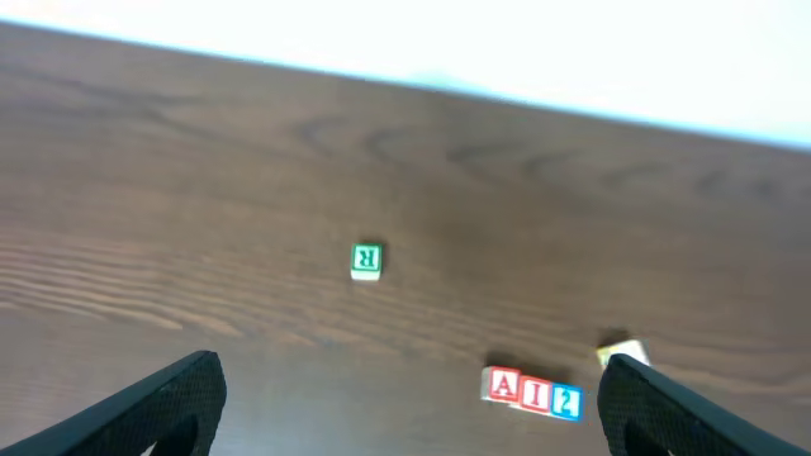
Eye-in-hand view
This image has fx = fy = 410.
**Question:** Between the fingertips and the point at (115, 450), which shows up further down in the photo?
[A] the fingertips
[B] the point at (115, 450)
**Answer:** B

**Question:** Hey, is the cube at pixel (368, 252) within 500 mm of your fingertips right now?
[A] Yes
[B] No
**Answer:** A

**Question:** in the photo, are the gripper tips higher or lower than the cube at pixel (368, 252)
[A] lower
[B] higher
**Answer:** A

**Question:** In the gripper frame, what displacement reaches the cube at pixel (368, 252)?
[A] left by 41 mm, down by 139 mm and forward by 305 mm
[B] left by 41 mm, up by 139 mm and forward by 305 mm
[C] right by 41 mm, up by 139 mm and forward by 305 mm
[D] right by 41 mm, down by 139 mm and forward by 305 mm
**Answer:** A

